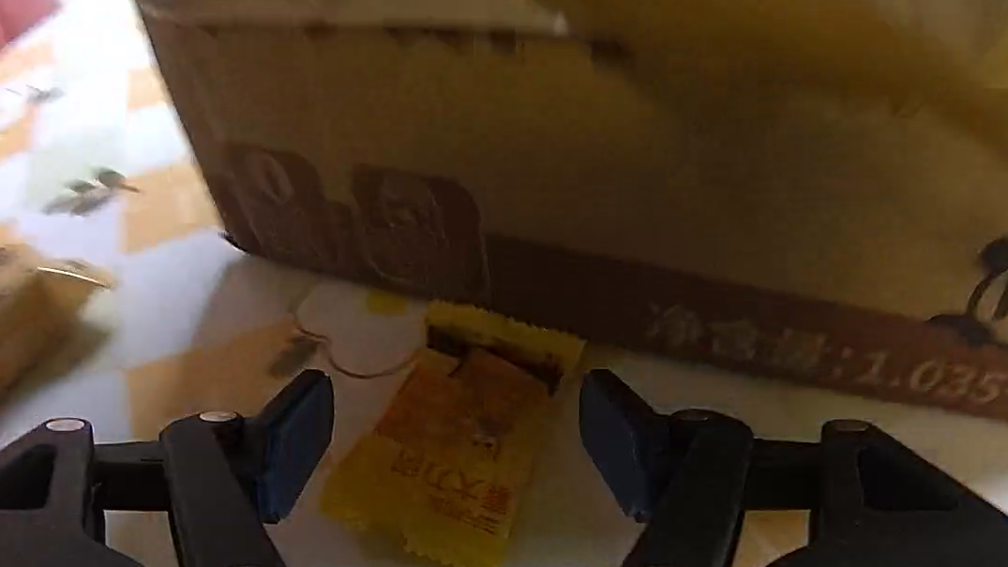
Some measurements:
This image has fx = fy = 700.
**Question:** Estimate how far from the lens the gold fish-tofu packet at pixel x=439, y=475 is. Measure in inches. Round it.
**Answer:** 6

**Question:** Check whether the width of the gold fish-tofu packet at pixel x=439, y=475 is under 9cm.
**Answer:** Yes.

